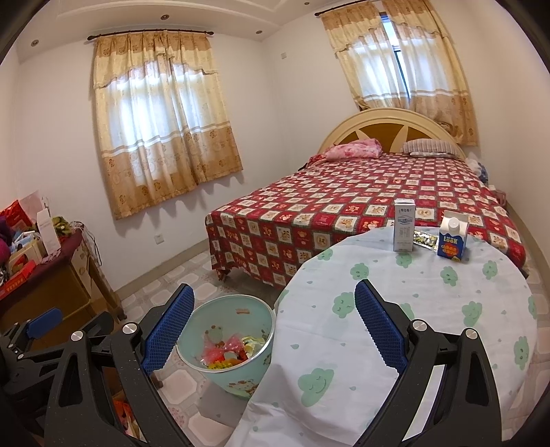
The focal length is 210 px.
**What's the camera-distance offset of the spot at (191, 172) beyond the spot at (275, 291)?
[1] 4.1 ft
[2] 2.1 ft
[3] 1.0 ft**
[2] 2.1 ft

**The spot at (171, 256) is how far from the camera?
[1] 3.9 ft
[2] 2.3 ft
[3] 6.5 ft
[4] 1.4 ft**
[3] 6.5 ft

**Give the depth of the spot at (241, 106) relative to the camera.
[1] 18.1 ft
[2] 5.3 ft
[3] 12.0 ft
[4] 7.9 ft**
[4] 7.9 ft

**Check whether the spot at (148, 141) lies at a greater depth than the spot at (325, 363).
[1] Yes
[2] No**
[1] Yes

